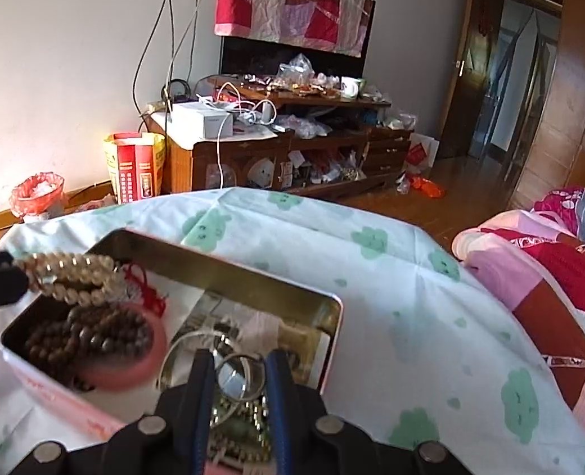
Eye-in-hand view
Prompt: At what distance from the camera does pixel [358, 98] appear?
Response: 155.9 cm

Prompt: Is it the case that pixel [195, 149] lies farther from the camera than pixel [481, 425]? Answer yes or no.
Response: yes

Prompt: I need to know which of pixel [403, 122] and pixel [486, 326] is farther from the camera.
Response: pixel [403, 122]

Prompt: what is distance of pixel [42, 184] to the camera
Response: 109.4 cm

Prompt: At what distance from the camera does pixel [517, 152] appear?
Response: 381.1 cm

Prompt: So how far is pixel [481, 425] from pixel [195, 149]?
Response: 112.4 cm

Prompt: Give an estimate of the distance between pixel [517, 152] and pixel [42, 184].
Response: 494.6 cm

